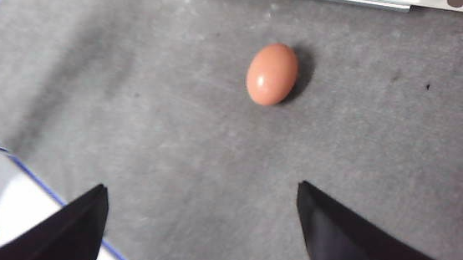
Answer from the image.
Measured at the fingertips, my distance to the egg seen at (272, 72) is 22.5 centimeters.
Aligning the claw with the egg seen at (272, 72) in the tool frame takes 6.2 centimeters right and 2.2 centimeters down.
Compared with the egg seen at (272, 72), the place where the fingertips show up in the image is lower.
